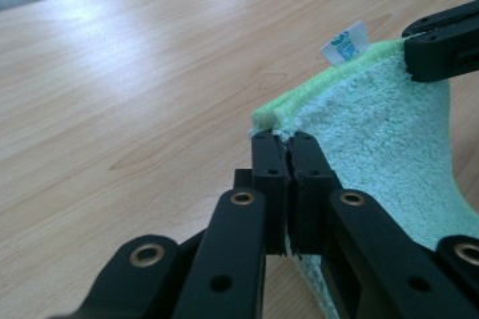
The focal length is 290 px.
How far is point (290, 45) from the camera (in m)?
0.272
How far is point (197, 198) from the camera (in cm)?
17.8
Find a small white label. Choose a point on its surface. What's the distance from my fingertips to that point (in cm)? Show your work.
Where the fingertips would meet: at (274, 147), depth ≈ 10.8 cm
Small white label: at (346, 43), depth ≈ 12.3 cm
Ahead = object depth - fingertip depth = 12.3 - 10.8 = 1.5 cm
Right of the fingertips ≈ 3.1 cm
Down from the fingertips ≈ -4.5 cm
Total distance = √(ahead² + right² + down²) = √(1.5² + 3.1² + (-4.5)²) = 5.7 cm
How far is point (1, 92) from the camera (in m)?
0.209
